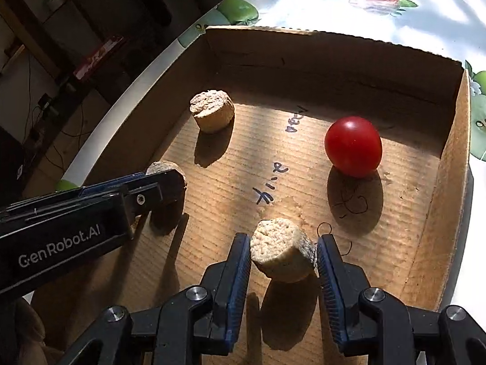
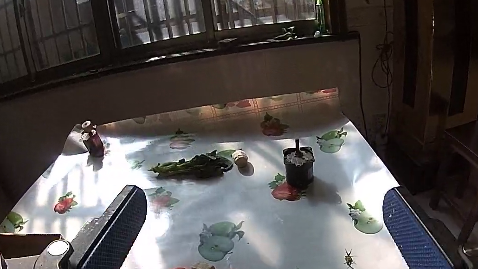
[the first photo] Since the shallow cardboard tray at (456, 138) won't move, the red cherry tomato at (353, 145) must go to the right in the image to meet it.
